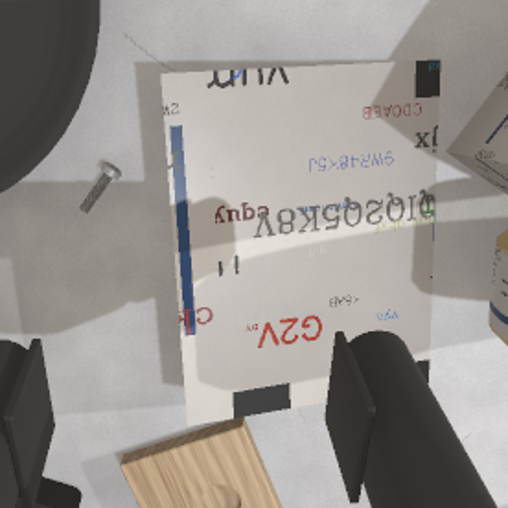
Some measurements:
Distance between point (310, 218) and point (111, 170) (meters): 0.07
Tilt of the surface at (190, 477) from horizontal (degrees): 0
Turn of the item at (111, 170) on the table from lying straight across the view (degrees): 52
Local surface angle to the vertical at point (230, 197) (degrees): 72
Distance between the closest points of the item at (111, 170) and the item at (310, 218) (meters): 0.02
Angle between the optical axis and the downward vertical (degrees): 13
